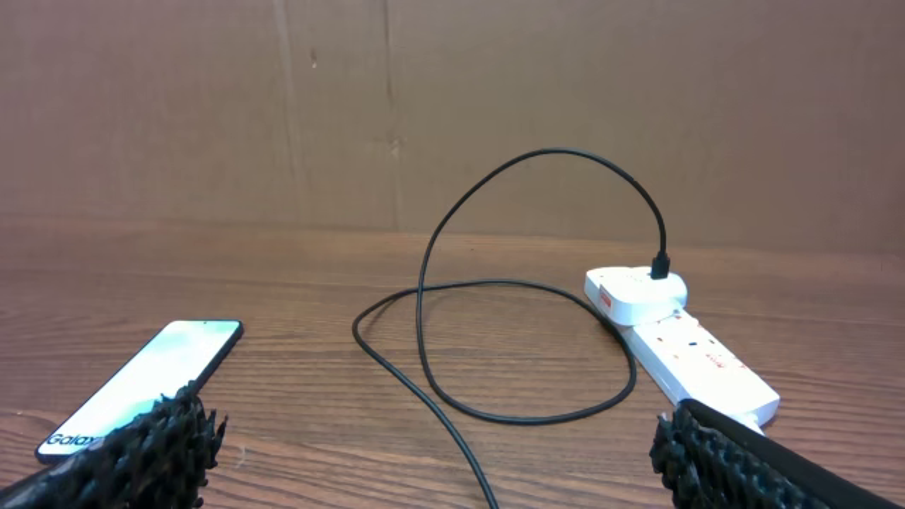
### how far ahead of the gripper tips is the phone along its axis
243mm.

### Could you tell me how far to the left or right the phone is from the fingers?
Left: 233mm.

